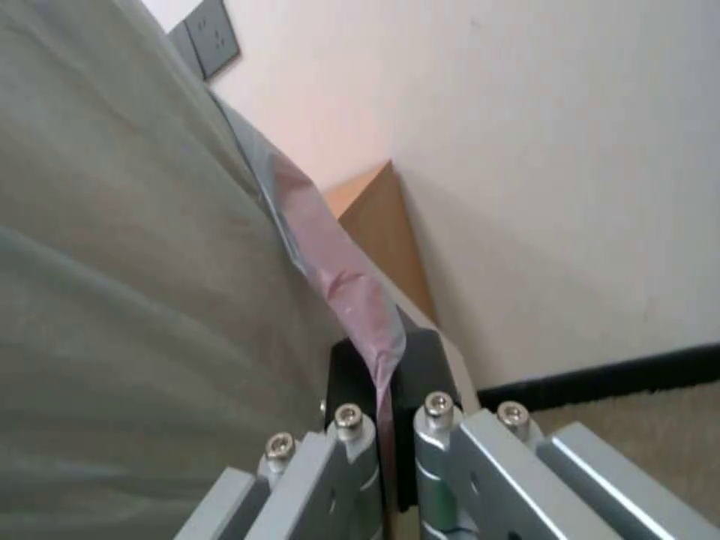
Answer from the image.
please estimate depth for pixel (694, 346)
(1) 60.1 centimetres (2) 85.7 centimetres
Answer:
1
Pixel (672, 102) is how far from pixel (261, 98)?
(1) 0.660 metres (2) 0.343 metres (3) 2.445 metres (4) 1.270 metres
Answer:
1
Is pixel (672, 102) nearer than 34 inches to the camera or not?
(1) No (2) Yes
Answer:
2
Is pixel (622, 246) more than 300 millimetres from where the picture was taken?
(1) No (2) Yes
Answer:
2
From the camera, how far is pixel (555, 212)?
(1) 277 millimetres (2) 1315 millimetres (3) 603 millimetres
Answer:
3
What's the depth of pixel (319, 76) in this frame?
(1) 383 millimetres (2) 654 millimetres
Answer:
2
